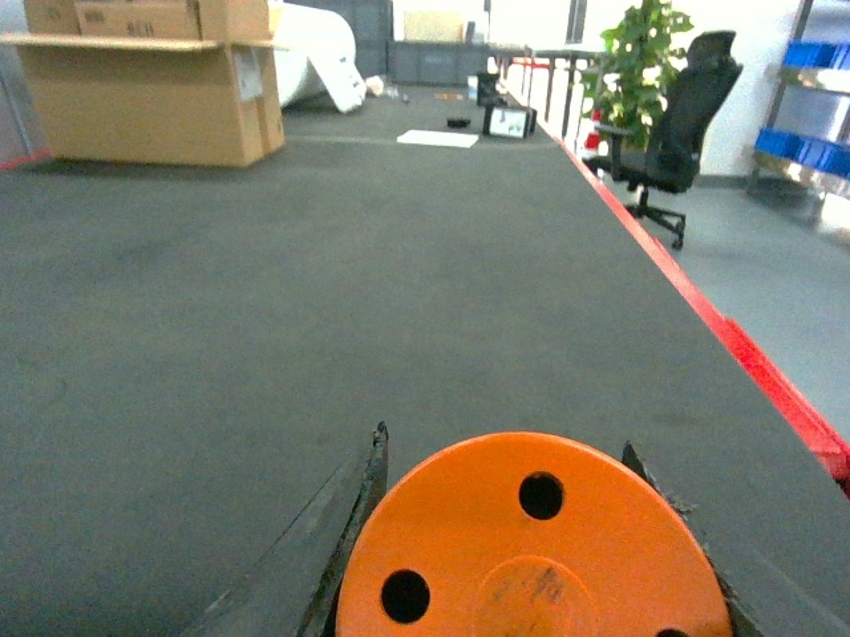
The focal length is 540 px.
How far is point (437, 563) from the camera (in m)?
0.07
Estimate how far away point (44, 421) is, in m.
0.44
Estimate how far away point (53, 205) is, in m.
0.93
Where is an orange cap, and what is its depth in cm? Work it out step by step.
Pixel: (531, 544)
Opposite edges: (360, 534), (692, 534)
Span in pixels = 692 - 360 = 332 px
Physical span: about 4.1 cm
Depth = focal length * physical span / span in pixels = 540 * 4.1 / 332 = 6.7 cm
